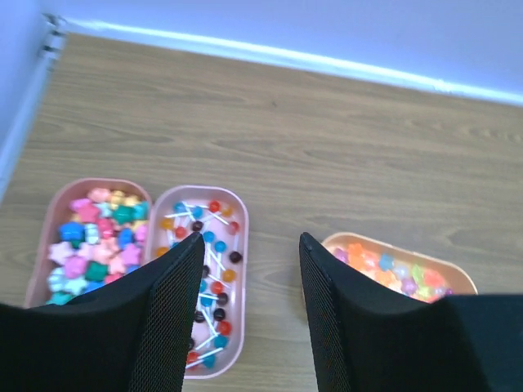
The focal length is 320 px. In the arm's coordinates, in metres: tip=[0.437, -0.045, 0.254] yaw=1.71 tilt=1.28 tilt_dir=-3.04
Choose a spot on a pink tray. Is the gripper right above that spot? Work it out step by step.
Pink tray: at (194, 195)
Spot straight below the gripper: (232, 294)
Error right in the image ≈ -0.047 m
Error up in the image ≈ 0.110 m
Image right, in the arm's axes = (cos(yaw), sin(yaw)) = (cos(1.71), sin(1.71)) = (-0.139, 0.990)
Image up, in the arm's axes = (-sin(yaw), cos(yaw)) = (-0.990, -0.139)
Move = error right × image right + error up × image up = -0.047 × (-0.139, 0.990) + 0.110 × (-0.990, -0.139) = (-0.102, -0.062) m
Target = tip + move = (0.437, -0.045) + (-0.102, -0.062) = (0.335, -0.107) m
Distance to move = √((-0.102)² + (-0.062)²) = 0.119 m
Lined up (within 0.02 m)? 0.119 ≥ 0.02, so no
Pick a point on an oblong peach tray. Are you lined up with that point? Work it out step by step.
Oblong peach tray: at (458, 279)
Spot straight below the gripper: (232, 294)
Error right in the image ≈ 0.262 m
Error up in the image ≈ 0.017 m
Image right, in the arm's axes = (cos(yaw), sin(yaw)) = (cos(1.71), sin(1.71)) = (-0.139, 0.990)
Image up, in the arm's axes = (-sin(yaw), cos(yaw)) = (-0.990, -0.139)
Move = error right × image right + error up × image up = 0.262 × (-0.139, 0.990) + 0.017 × (-0.990, -0.139) = (-0.053, 0.257) m
Target = tip + move = (0.437, -0.045) + (-0.053, 0.257) = (0.384, 0.212) m
Distance to move = √((-0.053)² + 0.257²) = 0.262 m
Lined up (within 0.02 m)? 0.262 ≥ 0.02, so no
